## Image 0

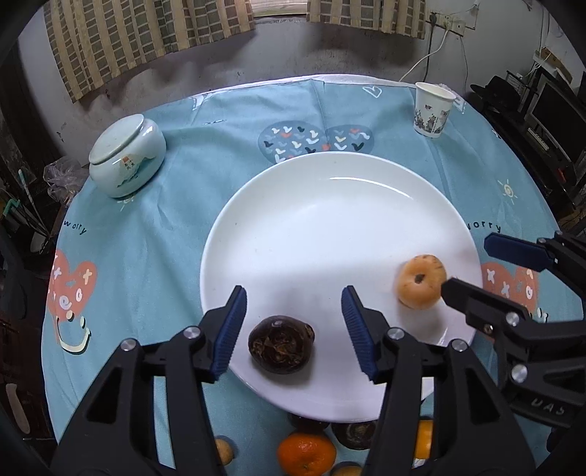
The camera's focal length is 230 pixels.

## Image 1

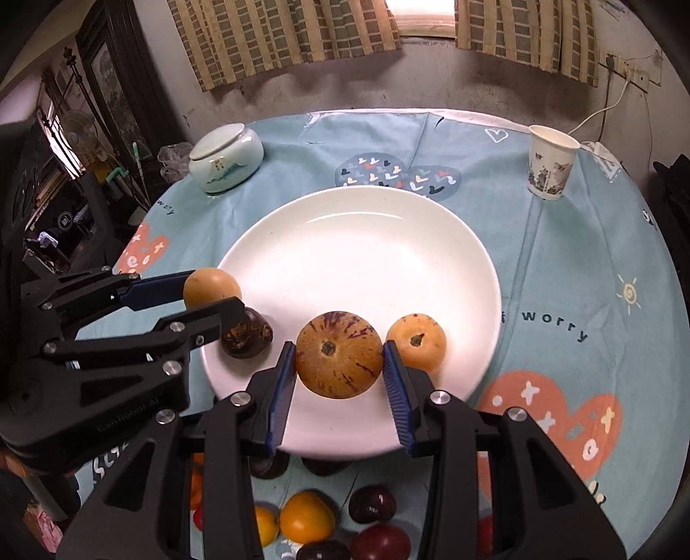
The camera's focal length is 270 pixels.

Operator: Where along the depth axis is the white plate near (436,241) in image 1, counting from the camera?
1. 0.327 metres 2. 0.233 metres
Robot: 2. 0.233 metres
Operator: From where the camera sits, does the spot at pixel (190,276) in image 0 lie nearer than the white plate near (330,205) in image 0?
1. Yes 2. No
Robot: 1. Yes
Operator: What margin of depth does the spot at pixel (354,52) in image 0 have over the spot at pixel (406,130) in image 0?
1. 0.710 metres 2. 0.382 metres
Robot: 2. 0.382 metres
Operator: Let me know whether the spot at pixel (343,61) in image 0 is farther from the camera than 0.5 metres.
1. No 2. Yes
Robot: 2. Yes
